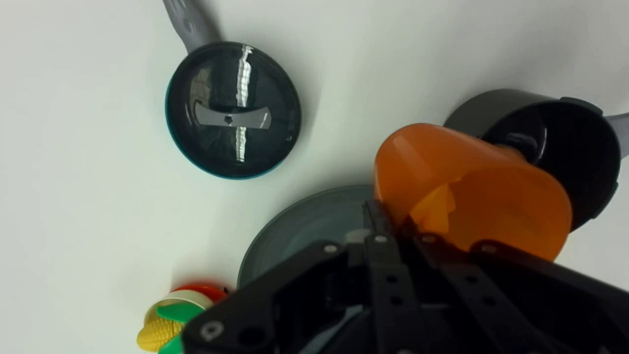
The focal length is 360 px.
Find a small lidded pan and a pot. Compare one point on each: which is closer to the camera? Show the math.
Small lidded pan: at (233, 111), depth ≈ 30.6 cm
Pot: at (585, 162), depth ≈ 26.8 cm
Depths: 26.8 < 30.6
Closer to the camera: pot
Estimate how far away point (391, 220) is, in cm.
15.0
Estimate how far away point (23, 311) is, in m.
0.426
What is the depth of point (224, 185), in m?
0.361
